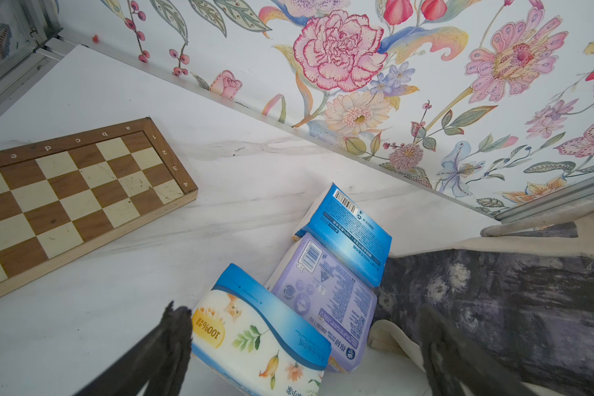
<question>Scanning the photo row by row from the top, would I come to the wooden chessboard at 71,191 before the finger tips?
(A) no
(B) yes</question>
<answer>B</answer>
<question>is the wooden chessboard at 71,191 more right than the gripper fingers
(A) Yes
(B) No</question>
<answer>B</answer>
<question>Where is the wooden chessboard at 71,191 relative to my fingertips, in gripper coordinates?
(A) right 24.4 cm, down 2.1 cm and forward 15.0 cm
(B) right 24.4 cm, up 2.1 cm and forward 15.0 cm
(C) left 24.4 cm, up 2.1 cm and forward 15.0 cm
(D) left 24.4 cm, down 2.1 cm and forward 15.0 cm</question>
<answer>D</answer>
